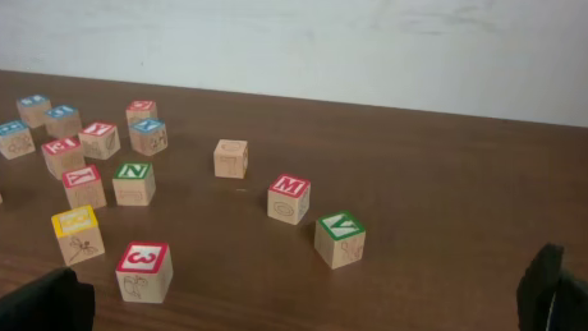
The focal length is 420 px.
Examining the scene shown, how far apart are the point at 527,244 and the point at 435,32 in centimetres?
30.4

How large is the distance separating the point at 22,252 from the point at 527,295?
372 millimetres

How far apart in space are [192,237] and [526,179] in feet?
1.187

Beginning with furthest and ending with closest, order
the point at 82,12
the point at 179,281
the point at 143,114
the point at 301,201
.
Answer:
the point at 82,12 → the point at 143,114 → the point at 301,201 → the point at 179,281

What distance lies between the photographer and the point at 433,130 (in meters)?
0.556

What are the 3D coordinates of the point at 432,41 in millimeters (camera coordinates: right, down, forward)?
(187, -168, 556)

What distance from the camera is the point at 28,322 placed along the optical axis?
73 millimetres

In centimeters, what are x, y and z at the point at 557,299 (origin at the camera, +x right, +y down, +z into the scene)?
(5.1, 2.6, 8.2)

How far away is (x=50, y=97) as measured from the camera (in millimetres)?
604

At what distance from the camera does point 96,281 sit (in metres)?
0.317

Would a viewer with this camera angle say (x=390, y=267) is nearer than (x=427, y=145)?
Yes

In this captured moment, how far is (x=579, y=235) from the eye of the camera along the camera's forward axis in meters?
0.387

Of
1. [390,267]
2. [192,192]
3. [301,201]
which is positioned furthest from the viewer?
[192,192]

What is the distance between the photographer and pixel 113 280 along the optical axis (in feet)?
1.047

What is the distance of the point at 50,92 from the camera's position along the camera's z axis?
618 millimetres

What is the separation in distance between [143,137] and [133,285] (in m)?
0.216

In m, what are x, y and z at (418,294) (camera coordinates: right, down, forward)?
(0.094, 0.097, 0.320)

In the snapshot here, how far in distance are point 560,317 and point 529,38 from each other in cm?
55.4

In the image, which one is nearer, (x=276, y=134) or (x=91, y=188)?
(x=91, y=188)

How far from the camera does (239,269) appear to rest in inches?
13.19

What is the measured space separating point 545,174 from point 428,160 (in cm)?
12.9

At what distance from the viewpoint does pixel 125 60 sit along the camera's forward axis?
0.646 m

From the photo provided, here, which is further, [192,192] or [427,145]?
[427,145]
